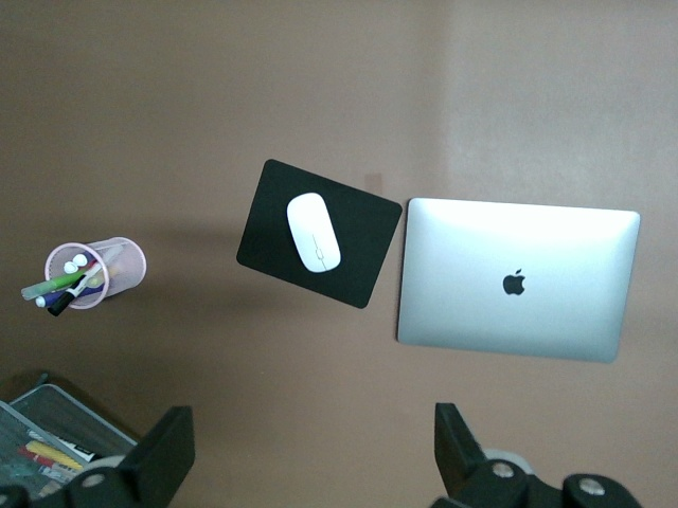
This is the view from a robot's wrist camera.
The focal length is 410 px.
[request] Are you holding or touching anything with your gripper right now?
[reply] No, my gripper isn't holding or touching anything.
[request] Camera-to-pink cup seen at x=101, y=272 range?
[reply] ~55.4 centimetres.
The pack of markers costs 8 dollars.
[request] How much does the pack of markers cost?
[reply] The pack of markers costs 8 dollars.
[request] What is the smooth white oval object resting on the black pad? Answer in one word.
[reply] Mouse
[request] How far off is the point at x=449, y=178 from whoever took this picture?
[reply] ~56.0 centimetres.
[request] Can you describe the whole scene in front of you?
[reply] I'm looking down at a brownish surface with a closed silver laptop on the right and a white mouse on a black mouse pad near the middle. On the left, a light pink mesh cup holds several pens and markers. A container with more pens or markers sits in the lower left corner, and parts of my gripper show along the bottom edge.
